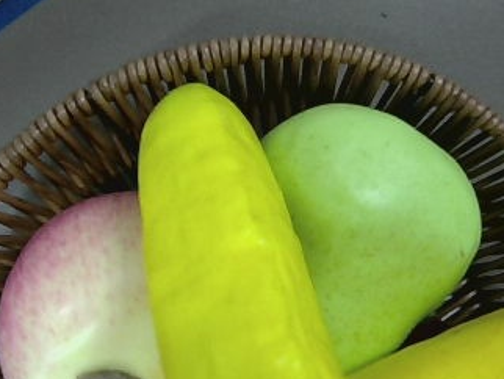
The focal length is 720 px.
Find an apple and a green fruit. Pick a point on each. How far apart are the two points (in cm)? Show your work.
Apple: pixel (80, 364), depth ≈ 19.7 cm
Green fruit: pixel (382, 207), depth ≈ 20.3 cm
Gap in the image plane ≈ 9.3 cm
Depth gap = 20.3 - 19.7 = 0.6 cm
Total distance = √(gap in the image plane² + depth gap²) = √(9.3² + 0.6²) = 9.3 cm
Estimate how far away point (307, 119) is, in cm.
21.9
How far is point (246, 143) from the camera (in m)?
0.191
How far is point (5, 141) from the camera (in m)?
0.264
